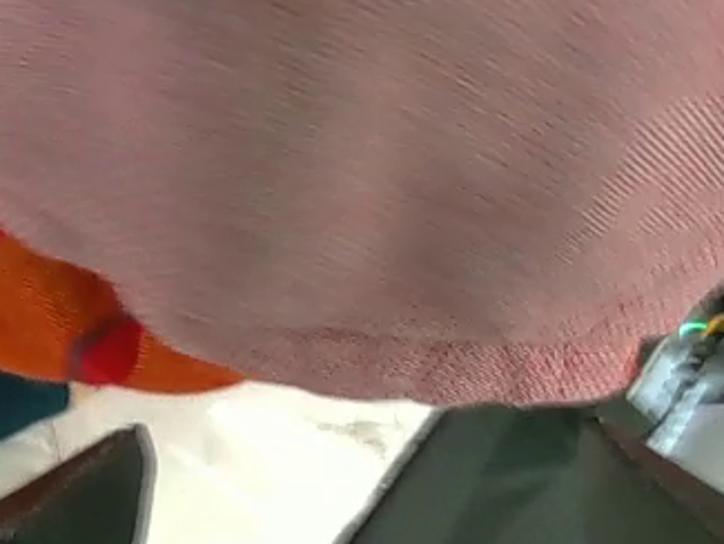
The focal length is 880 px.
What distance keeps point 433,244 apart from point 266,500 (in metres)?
0.33

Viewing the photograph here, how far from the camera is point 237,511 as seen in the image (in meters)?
0.41

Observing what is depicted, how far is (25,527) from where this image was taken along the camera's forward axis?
0.323 feet

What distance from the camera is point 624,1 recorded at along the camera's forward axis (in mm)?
93

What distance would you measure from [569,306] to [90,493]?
72 millimetres

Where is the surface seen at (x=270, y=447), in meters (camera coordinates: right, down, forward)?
(-0.045, 0.087, 0.428)

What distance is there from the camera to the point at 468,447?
0.46 meters

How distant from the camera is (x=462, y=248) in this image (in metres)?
0.12

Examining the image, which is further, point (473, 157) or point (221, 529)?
point (221, 529)

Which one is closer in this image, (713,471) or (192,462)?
(192,462)

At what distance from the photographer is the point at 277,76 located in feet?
0.33

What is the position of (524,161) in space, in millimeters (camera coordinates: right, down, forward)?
(19, -13, 105)

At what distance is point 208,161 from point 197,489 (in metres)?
0.33

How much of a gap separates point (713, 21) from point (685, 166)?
0.058ft

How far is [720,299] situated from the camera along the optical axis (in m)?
0.42

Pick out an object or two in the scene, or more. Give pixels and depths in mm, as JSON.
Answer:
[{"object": "pink cloth", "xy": [359, 92], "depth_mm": 102}]

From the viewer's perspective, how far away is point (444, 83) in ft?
0.33

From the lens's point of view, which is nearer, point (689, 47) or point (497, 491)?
point (689, 47)
